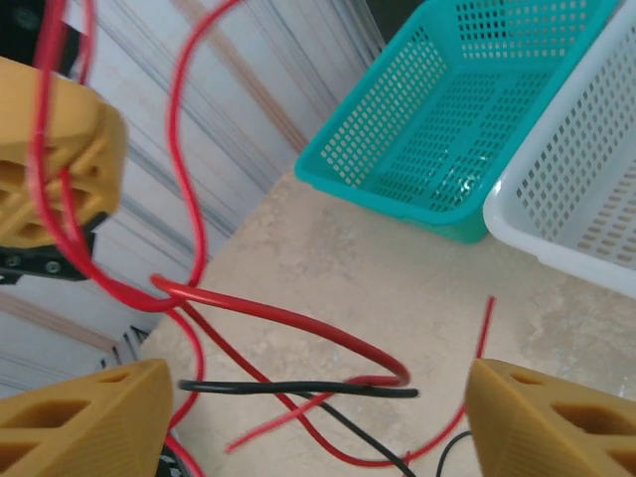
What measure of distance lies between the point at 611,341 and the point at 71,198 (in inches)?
15.17

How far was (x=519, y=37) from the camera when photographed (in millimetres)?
515

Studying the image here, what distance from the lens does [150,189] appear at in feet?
2.160

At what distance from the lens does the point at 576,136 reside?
355 mm

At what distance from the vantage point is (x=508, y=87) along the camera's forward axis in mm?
527

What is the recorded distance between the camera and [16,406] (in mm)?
69

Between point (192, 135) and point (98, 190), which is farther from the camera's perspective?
point (192, 135)

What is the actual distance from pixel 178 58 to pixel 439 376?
1.922 feet

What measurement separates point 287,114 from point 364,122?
25.3 cm

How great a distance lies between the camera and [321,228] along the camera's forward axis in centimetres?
58.2

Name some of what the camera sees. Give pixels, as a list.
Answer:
- black cable [299, 389]

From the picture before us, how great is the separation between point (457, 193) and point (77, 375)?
705 mm

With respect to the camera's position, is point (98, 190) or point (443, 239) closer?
point (98, 190)

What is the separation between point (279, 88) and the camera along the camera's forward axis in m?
0.731

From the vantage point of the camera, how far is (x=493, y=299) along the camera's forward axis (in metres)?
0.387

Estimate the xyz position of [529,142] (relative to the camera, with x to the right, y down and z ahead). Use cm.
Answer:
(18.5, -8.1, 33.6)

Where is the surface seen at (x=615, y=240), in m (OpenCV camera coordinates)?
(0.270, 0.004, 0.349)

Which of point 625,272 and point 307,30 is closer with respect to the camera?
point 625,272
